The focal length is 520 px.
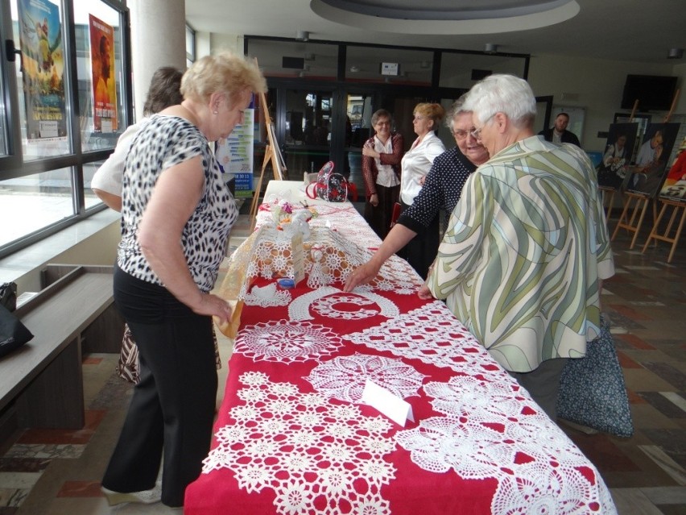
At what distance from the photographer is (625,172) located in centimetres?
816

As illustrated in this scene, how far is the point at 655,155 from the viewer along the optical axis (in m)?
7.02

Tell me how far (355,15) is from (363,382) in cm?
709

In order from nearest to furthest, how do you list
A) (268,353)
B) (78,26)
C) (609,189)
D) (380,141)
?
1. (268,353)
2. (78,26)
3. (380,141)
4. (609,189)

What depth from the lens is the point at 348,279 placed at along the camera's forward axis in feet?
6.13

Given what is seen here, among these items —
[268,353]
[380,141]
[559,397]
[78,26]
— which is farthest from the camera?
[380,141]

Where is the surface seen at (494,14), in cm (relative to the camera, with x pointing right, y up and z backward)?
(215, 343, -733)

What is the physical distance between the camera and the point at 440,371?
126cm

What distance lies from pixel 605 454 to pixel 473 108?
5.58ft

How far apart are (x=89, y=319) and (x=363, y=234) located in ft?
4.60

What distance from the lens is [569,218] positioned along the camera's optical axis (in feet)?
4.54

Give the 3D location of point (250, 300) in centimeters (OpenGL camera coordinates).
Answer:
(-30, -14, -171)

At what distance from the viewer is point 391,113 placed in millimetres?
9141

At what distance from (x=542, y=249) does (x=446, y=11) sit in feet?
23.6

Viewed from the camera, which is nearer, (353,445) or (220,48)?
(353,445)

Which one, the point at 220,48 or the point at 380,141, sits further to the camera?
the point at 380,141

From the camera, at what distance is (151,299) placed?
133cm

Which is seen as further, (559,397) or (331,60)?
(331,60)

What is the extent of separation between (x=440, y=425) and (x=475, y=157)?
4.49 feet

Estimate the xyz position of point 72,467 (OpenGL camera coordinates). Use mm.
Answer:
(-1071, -827, -2045)

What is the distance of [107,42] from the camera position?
4324mm

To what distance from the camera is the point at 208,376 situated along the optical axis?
1.47 metres

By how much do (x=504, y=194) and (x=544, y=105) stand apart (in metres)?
9.07
